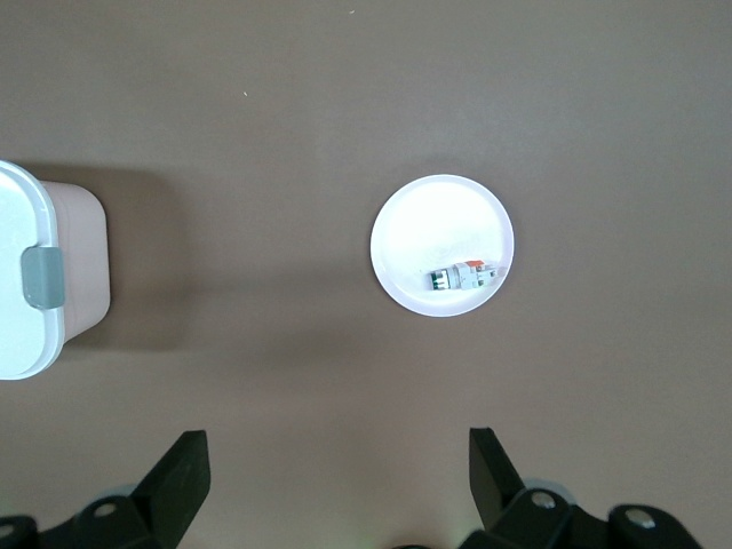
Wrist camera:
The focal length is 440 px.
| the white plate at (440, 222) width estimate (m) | 0.184 |
